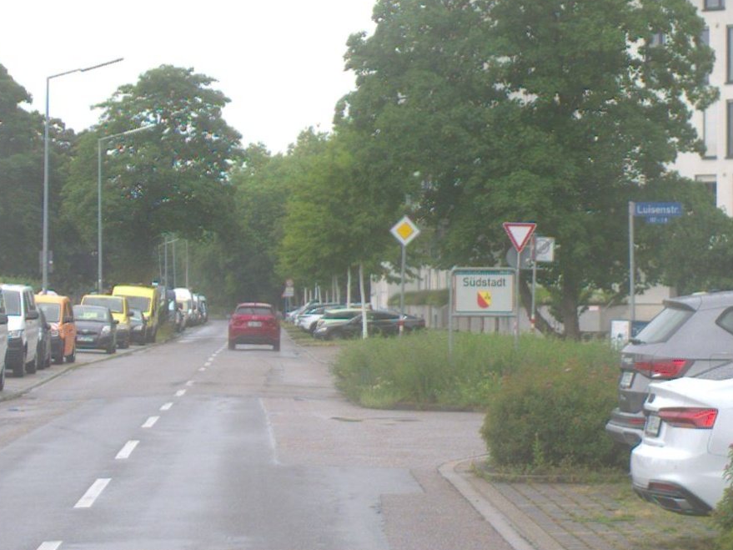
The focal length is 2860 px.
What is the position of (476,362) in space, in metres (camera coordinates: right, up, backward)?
(1.64, -1.30, -42.68)

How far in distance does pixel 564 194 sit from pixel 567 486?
56413 mm

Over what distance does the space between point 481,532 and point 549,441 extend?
230 inches

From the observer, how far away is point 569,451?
974 inches

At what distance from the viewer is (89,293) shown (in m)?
74.1

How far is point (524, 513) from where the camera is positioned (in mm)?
21285

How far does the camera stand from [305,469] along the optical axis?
24857mm

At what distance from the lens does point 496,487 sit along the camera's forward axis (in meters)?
23.5

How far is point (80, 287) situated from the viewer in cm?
7428

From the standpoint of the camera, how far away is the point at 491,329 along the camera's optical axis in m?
49.5

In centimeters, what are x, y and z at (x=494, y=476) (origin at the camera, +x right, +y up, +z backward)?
(110, -173, -2464)

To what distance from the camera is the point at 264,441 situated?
94.2ft

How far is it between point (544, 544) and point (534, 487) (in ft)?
14.5

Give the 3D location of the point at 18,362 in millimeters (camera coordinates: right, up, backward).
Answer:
(-6199, -1545, -50792)

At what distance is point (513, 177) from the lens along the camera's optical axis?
7966 cm

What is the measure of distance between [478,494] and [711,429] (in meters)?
5.17
